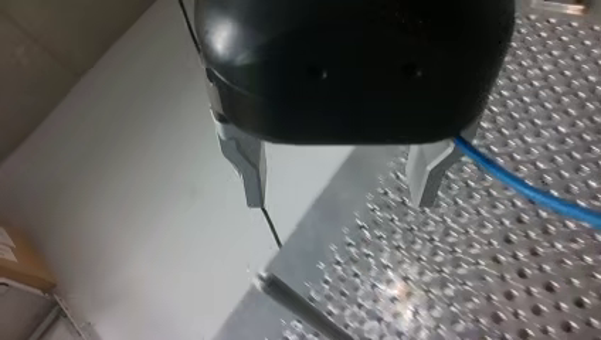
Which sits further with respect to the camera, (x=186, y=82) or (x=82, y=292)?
(x=186, y=82)

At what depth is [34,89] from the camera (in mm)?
2052

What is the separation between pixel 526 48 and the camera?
434mm

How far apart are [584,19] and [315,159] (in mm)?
912

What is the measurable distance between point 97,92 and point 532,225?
211.2 cm

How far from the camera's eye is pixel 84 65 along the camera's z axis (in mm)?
2166

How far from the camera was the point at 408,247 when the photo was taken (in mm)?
369

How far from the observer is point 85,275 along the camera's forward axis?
1.44 metres

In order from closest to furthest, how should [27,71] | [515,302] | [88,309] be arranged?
[515,302]
[88,309]
[27,71]

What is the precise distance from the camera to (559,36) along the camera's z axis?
0.43m

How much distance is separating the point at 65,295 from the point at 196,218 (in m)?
0.51

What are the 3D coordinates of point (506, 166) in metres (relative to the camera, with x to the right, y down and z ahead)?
(0.175, -0.015, 0.377)

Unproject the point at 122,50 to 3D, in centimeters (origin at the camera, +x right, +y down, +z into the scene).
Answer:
(-91.0, -66.3, 215.3)

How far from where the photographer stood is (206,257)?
1.29 meters

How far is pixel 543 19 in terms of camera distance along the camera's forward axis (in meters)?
0.44

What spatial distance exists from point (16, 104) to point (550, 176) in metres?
2.31

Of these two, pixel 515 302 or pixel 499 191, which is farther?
pixel 499 191

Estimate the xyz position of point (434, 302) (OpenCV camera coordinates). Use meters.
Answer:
(0.101, 0.093, 0.337)

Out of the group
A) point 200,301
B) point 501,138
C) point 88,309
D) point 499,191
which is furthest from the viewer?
point 88,309

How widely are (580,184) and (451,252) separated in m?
0.11

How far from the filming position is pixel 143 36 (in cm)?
213.9

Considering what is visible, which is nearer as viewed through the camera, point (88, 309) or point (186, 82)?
point (88, 309)

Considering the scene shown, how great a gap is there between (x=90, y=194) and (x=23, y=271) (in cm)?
39.1
